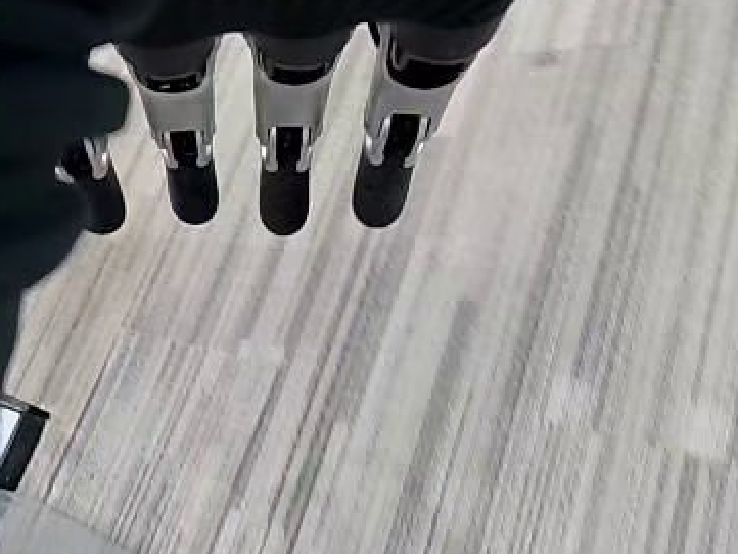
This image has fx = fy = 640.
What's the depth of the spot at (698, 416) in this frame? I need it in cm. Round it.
roughly 58 centimetres
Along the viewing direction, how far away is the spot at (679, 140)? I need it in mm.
roughly 696 millimetres
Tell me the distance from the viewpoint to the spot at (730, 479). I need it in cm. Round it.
roughly 56 centimetres
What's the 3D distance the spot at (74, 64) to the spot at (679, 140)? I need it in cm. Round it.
roughly 72 centimetres
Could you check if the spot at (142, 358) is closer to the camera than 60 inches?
yes
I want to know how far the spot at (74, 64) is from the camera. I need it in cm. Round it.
roughly 6 centimetres
